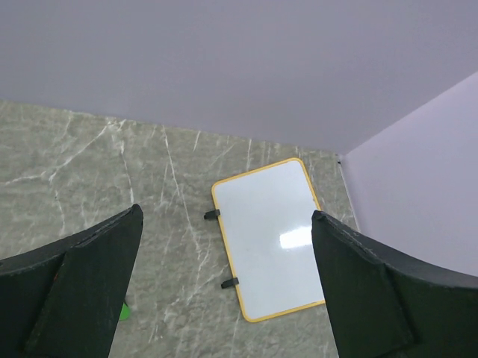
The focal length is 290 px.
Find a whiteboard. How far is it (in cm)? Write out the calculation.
Position in the image: (266, 204)
Opposite edges: (258, 169), (293, 311)
Apparent size = sqrt((293 - 258)**2 + (311 - 169)**2) = 146 px
Actual size ~ 29.7 cm
Depth = focal length * actual size / apparent size = 290 * 29.7 / 146 = 59.0 cm
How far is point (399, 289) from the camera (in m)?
0.068
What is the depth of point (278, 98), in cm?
66.8
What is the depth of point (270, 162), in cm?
80.8
